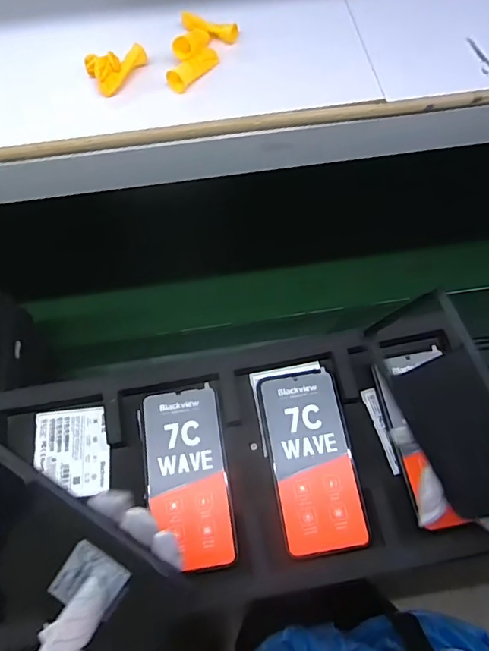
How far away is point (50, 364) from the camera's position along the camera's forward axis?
780 millimetres

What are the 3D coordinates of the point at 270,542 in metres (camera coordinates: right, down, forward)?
(0.023, 0.191, 0.425)

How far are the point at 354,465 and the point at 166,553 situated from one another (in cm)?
21.8

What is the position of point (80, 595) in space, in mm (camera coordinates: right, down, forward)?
(-96, 159, 284)

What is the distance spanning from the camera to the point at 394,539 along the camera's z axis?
0.42 m

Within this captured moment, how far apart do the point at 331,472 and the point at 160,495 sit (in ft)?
0.52

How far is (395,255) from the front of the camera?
0.84m

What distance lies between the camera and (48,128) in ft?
3.21

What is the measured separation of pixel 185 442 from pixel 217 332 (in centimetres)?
36.0

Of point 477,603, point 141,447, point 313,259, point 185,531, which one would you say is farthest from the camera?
point 477,603

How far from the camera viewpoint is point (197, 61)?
453mm

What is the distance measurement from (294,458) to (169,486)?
0.391ft

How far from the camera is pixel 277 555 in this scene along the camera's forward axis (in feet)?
1.38

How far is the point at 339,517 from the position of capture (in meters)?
0.43

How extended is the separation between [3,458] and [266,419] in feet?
0.80

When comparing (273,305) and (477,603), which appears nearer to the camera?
(273,305)

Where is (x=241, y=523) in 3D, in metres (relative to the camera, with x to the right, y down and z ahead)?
(-0.002, 0.178, 0.433)

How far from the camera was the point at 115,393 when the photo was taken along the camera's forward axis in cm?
47.4

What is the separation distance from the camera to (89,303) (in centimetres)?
86.5

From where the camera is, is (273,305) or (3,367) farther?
(273,305)

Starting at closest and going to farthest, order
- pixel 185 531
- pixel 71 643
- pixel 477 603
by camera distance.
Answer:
pixel 71 643, pixel 185 531, pixel 477 603

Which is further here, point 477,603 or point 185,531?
point 477,603

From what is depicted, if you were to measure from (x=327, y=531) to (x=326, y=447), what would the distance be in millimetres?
73
